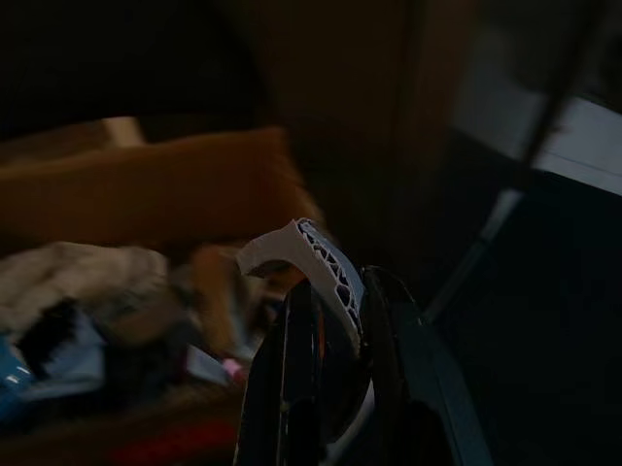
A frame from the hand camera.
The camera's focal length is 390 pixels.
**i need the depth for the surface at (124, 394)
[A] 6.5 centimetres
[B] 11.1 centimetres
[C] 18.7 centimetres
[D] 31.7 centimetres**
D

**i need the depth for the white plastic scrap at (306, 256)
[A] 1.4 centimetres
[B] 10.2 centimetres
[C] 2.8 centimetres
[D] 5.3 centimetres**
B

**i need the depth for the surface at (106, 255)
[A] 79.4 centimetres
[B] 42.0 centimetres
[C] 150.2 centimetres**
B

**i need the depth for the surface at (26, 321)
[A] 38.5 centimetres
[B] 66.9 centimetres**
A

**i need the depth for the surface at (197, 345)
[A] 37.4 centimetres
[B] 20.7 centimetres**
A

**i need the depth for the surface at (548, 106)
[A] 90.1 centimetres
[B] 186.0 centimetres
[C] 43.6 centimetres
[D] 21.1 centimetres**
A

